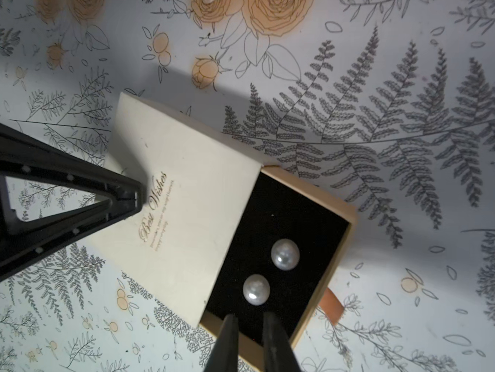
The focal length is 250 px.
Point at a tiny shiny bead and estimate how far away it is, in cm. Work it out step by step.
Location: (255, 288)
Edge pixels: (242, 289), (269, 289)
Apparent size = 269 - 242 = 27 px
True size: about 1.3 cm
Distance = focal length * true size / apparent size = 250 * 1.3 / 27 = 12.0 cm
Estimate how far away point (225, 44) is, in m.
0.149
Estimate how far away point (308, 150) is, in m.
0.139
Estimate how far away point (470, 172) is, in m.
0.115
